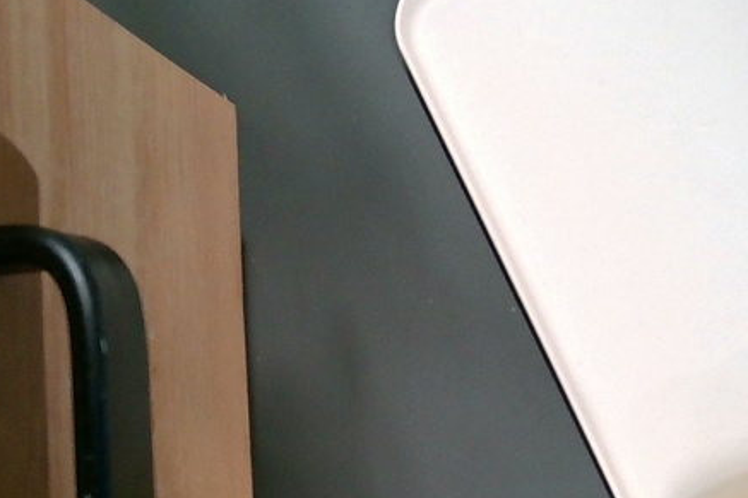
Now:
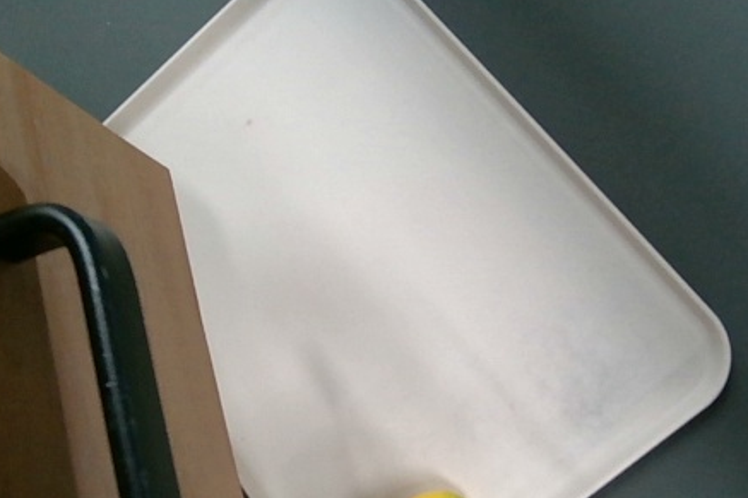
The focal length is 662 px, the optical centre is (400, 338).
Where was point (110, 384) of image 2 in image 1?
moved
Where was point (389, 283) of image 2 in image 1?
out of view
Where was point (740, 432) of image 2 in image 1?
out of view
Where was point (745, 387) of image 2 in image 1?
out of view
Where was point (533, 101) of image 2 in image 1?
out of view
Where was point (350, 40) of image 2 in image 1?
out of view
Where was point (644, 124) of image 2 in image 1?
out of view
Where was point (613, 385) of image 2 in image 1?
out of view
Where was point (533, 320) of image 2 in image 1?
out of view
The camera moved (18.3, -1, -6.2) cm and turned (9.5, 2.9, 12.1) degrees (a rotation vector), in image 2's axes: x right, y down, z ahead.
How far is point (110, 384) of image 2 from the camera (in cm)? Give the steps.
Match in image 1: it moved, so can't triangulate
Depth by eye ≈ 13.1 cm
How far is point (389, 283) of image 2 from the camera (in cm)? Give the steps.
Match in image 1: out of view, so can't triangulate
Depth by eye ≈ 40.0 cm
